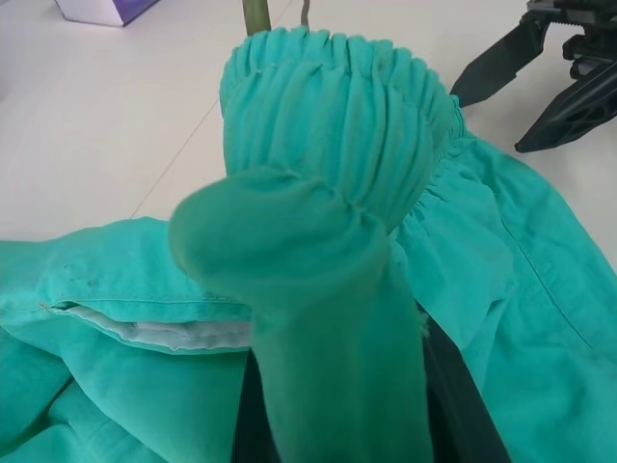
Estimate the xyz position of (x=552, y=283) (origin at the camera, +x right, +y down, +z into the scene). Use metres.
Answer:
(0.113, 0.022, 0.174)

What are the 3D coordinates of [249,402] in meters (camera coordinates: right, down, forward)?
(-0.010, 0.028, 0.063)

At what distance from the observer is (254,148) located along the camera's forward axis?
7.1 centimetres

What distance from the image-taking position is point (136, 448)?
13.5 cm

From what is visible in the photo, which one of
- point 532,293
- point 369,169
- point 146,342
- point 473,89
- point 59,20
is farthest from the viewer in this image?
point 59,20

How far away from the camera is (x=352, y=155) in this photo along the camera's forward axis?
0.07m

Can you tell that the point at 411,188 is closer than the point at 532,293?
Yes

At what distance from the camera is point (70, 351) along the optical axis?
14.1cm

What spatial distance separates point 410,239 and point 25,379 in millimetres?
161

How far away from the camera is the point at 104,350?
137mm

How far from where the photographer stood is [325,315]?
0.210ft

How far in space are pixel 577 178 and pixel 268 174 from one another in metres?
0.24

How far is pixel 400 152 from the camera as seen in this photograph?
0.253 ft

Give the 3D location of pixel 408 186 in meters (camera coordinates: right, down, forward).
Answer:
(0.021, -0.010, 0.080)

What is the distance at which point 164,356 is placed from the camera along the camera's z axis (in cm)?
13.1

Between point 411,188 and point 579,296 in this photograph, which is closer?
point 411,188

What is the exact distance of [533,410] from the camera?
0.14m

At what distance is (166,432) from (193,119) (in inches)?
10.61

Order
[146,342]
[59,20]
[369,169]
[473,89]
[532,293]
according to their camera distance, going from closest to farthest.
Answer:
[369,169] → [146,342] → [532,293] → [473,89] → [59,20]

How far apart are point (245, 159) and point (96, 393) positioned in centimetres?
10.9

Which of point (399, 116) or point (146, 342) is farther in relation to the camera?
point (146, 342)

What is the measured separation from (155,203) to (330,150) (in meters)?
0.23

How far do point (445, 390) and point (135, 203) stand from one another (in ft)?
0.85
